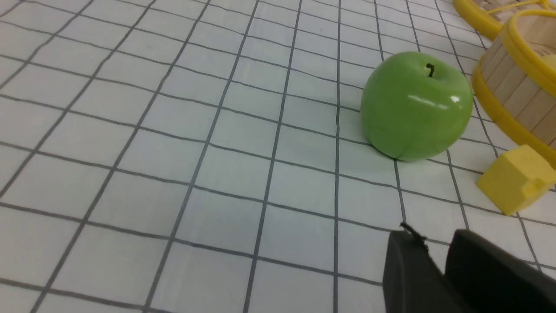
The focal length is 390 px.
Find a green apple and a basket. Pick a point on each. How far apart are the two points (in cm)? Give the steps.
Green apple: pixel (418, 94), depth ~ 27.1 cm
Basket: pixel (514, 75), depth ~ 36.3 cm
Offset in the image plane ~ 12.5 cm
Depth offset = 36.3 - 27.1 = 9.2 cm
Total distance = sqrt(offset in the image plane**2 + depth offset**2) = sqrt(12.5**2 + 9.2**2) = 15.5 cm
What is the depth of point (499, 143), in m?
0.368
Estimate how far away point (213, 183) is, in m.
0.257
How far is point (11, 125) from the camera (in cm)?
25.0
